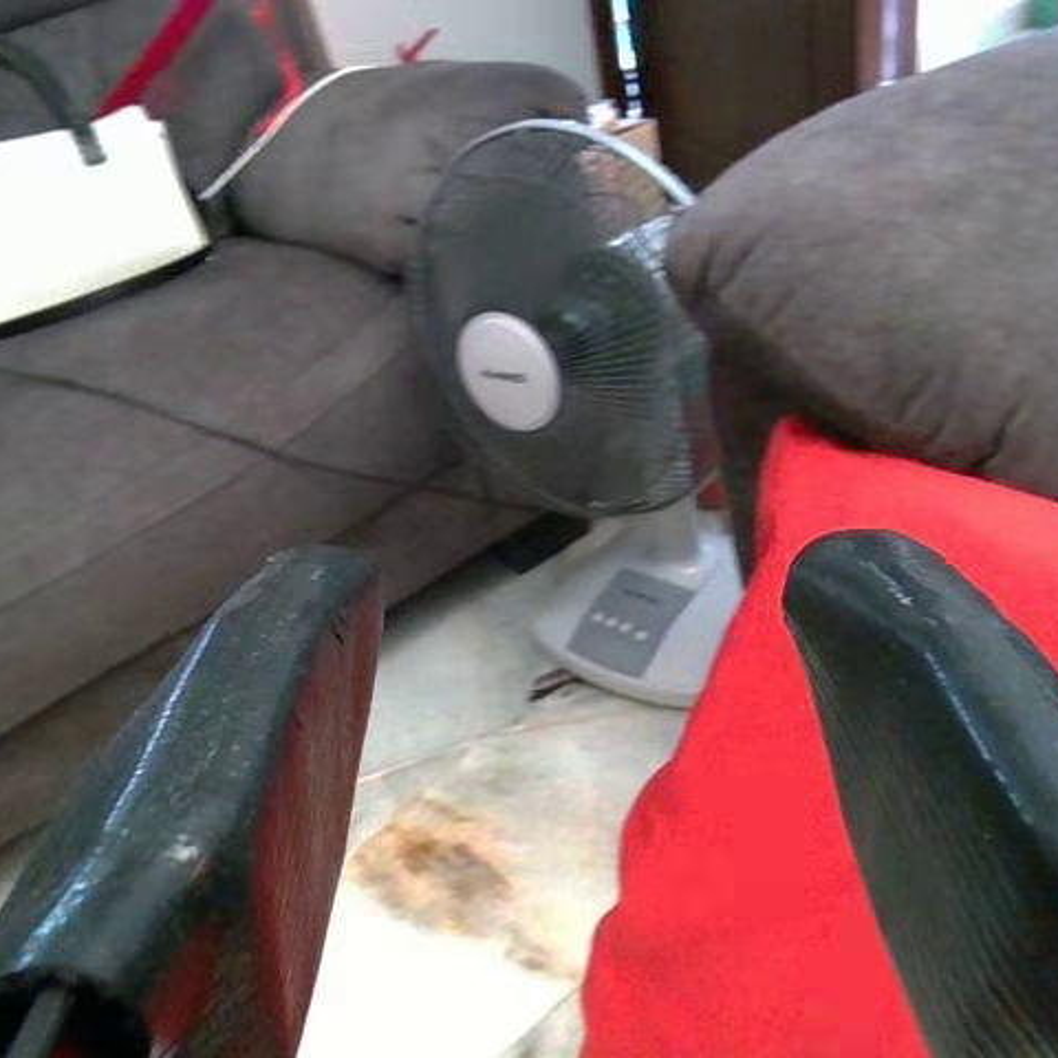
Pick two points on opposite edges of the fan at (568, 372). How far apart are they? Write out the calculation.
Actual span ≈ 55.0 cm
Opposite edges: (536, 119), (608, 688)
Span in the image = √((608 − 536)² + (688 − 119)²) = 574 px
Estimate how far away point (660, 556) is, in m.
0.99
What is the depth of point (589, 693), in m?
0.97
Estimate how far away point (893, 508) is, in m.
0.41
